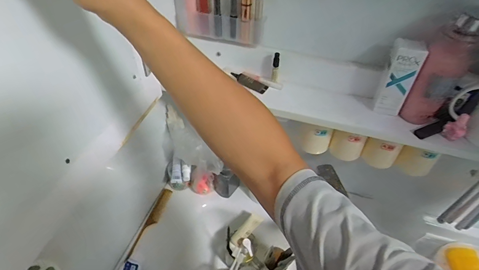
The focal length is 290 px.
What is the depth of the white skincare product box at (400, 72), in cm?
47.9
